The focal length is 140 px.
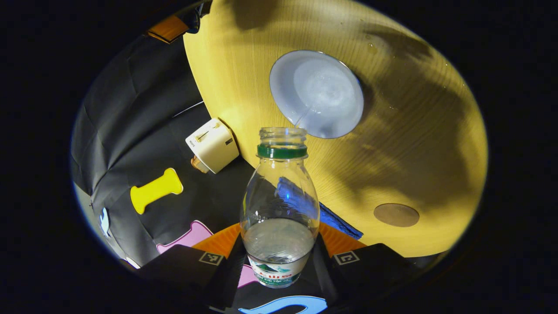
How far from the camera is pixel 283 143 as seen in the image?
3.30 inches

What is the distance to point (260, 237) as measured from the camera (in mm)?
82

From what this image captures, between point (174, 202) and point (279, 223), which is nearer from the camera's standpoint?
point (279, 223)

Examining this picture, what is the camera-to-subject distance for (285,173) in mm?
85

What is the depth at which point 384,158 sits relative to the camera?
5.49 inches

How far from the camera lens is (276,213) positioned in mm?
82

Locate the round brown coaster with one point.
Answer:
[396, 214]

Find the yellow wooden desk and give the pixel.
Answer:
(414, 144)

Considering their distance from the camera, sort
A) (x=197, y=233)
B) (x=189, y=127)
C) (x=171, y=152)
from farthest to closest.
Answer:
(x=189, y=127) > (x=171, y=152) > (x=197, y=233)

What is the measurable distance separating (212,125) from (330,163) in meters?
0.46

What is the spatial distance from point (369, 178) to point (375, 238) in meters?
0.30

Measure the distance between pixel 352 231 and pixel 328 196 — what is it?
173 mm

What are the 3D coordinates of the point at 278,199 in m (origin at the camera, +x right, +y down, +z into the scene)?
(-0.002, 0.027, 0.083)

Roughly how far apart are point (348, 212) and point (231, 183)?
1.538ft

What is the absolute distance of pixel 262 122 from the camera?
0.966 feet

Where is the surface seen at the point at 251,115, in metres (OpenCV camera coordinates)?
(-0.070, -0.115, 0.303)

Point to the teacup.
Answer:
[316, 93]

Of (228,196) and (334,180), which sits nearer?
(334,180)

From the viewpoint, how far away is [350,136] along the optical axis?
0.521 feet

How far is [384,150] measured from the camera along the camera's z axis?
0.434 ft
